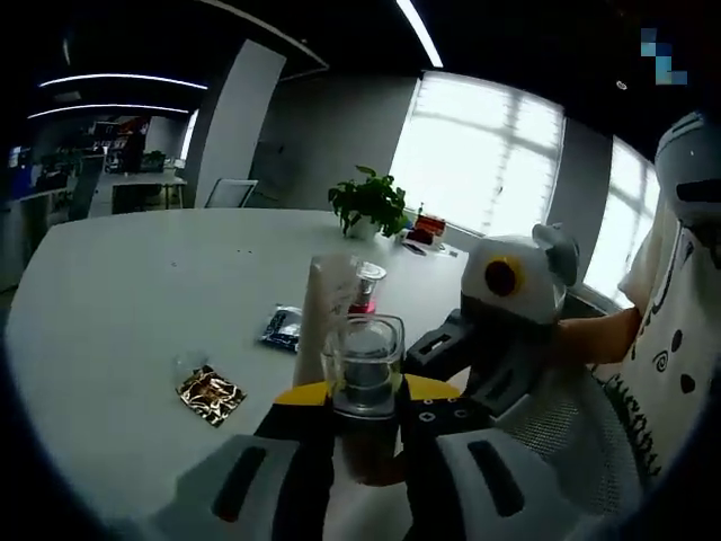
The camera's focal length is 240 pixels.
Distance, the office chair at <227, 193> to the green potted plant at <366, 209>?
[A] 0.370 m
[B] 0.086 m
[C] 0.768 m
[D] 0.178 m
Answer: [C] 0.768 m
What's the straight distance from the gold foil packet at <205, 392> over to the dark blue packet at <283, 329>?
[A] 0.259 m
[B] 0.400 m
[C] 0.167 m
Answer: [C] 0.167 m
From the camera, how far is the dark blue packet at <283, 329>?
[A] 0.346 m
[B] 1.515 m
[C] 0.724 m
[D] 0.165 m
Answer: [A] 0.346 m
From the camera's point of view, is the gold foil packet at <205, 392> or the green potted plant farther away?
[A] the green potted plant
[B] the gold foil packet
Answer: [A] the green potted plant
